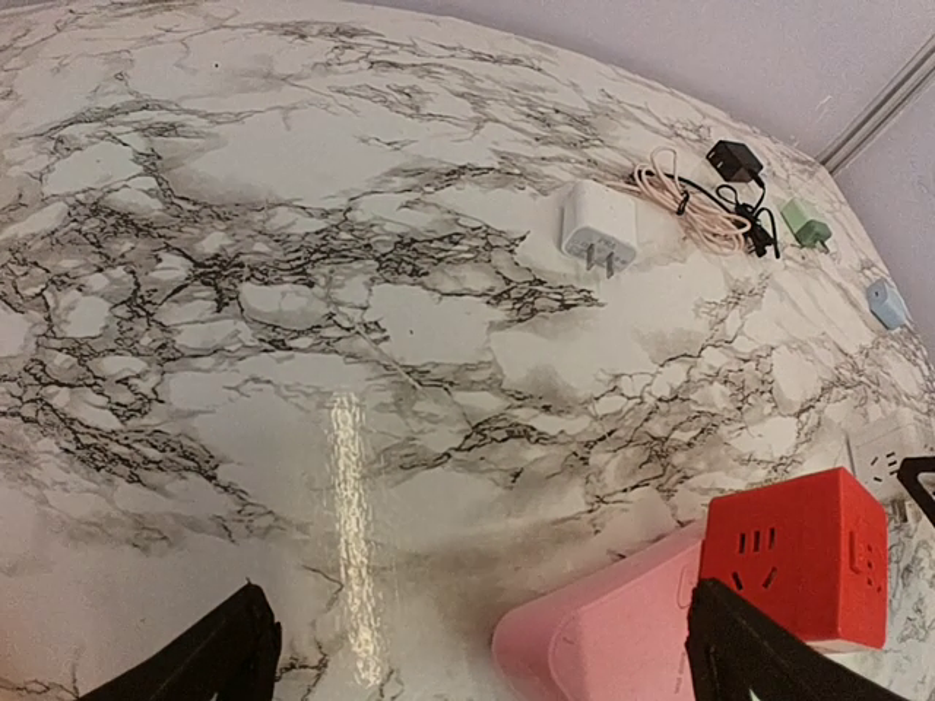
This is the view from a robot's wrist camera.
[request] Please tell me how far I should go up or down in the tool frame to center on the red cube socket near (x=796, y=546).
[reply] It's 2.4 centimetres down in the gripper's frame.
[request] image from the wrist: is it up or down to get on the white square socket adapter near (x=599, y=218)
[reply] Up from the camera's view.
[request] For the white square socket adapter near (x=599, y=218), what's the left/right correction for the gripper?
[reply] Roughly 6.6 centimetres to the right.
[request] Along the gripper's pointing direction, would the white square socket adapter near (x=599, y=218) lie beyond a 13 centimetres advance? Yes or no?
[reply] yes
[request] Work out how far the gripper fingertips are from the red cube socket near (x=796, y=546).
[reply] I estimate 11.2 centimetres.
